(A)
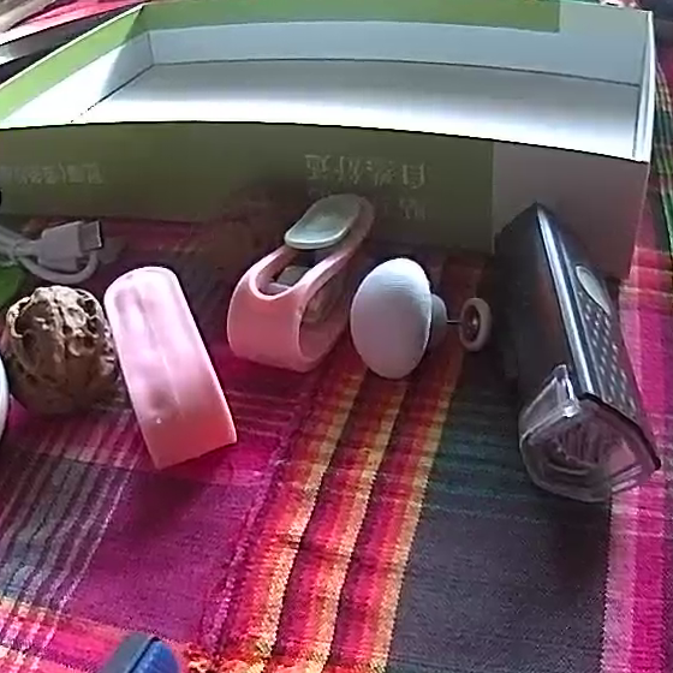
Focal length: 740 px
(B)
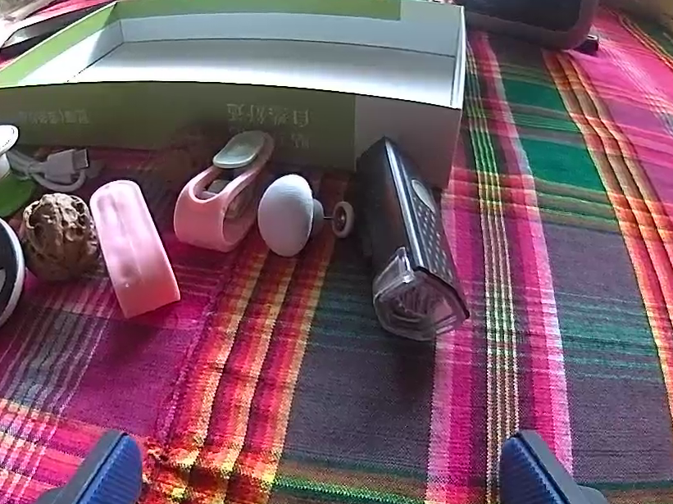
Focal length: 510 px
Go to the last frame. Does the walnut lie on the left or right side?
left
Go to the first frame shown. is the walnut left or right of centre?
left
